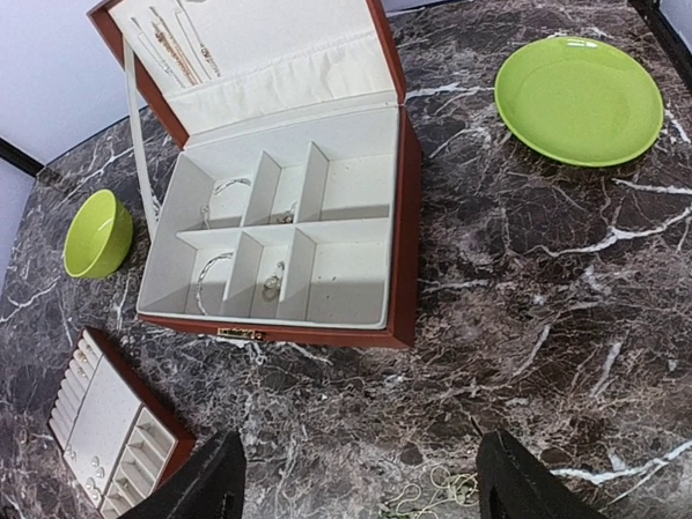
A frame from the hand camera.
For the gripper to line up with the box at x=271, y=74, what vertical move in the tool frame is needed in cm? Round it. Just the number. Positive means down.

-9

How should I move, left or right, to get my gripper in line with the box at x=271, y=74?

left

how far do my fingers have to go to hit the lime-green plate at x=574, y=97, each way
I need it in cm. Round it. Just the number. Use signs: + is right and down and forward.

(19, -8, 26)

Estimate the straight-line distance from the gripper tips to the bowl at x=111, y=244. I need it in cm. Round it. Just the number.

41

Along the tool's pointing axis, how far past the tip is the box at x=271, y=74 in cm? Round it. Just the number.

27

